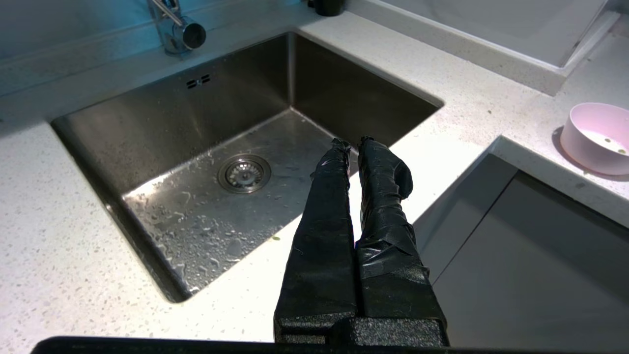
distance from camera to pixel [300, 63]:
74.4cm
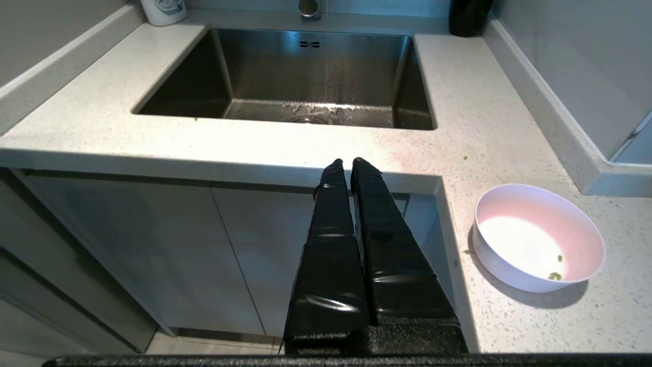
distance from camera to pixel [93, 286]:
80.7cm
